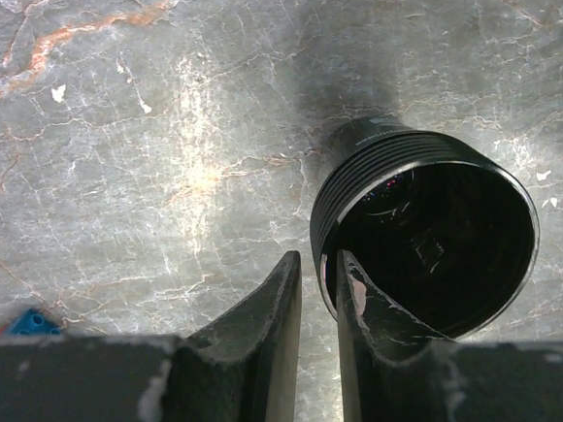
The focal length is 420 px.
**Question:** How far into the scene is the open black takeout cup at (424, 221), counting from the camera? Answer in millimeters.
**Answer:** Somewhere near 219 mm.

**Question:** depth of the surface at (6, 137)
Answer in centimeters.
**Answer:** It's about 26.1 cm away.

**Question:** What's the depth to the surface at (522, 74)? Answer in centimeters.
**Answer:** Looks like 24.9 cm.

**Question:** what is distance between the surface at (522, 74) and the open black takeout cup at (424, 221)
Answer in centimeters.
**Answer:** It's about 12.3 cm.

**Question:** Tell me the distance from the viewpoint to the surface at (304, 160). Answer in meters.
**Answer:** About 0.271 m.

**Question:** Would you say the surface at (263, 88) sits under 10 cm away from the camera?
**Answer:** no

